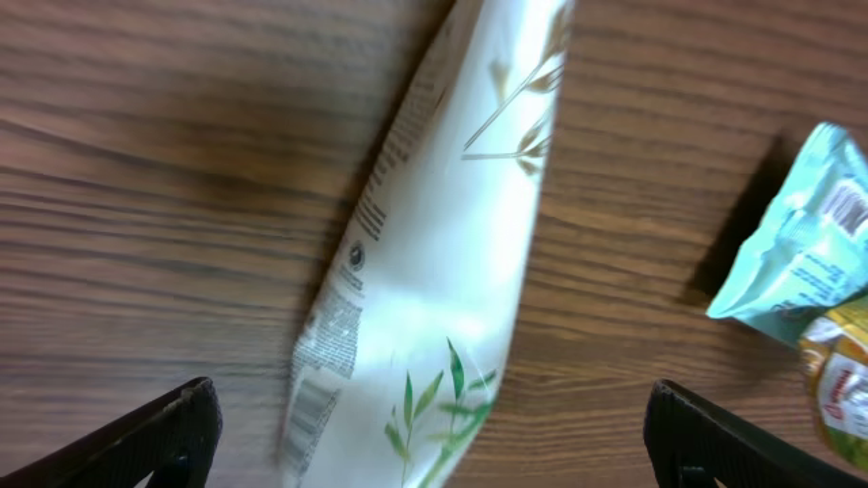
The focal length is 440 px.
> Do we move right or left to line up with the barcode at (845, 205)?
right
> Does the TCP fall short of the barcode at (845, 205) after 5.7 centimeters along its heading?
yes
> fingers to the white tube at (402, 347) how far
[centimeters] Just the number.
3.0
